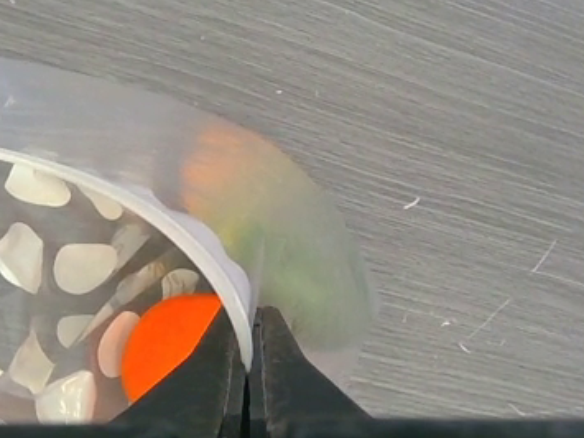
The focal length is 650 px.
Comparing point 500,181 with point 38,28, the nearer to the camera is point 38,28.
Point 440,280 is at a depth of 38.3cm.
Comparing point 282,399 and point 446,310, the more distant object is point 446,310.
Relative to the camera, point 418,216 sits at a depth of 38.8cm.
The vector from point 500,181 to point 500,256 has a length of 4.7cm.
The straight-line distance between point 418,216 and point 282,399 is 31.0cm.
